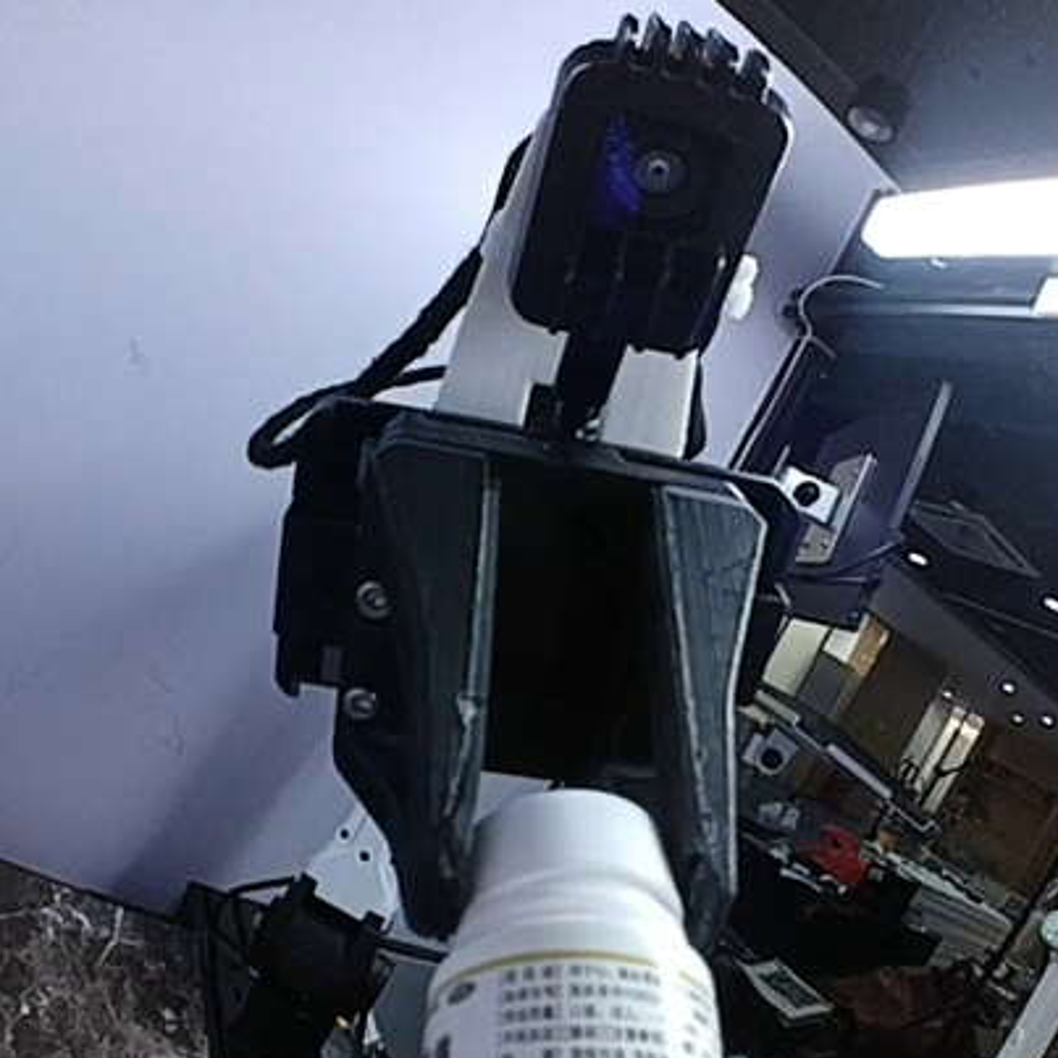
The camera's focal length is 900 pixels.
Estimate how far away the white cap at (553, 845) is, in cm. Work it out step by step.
Real size ≈ 2.3 cm
Edge pixels: (475, 838), (663, 855)
Size in pixels = √((663 − 475)² + (855 − 838)²) = 189 px
Distance = focal length × real size ÷ size in pixels = 900 × 2.3 ÷ 189 = 11.0 cm
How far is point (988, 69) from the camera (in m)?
2.50
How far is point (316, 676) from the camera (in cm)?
19.1
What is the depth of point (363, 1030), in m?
0.58
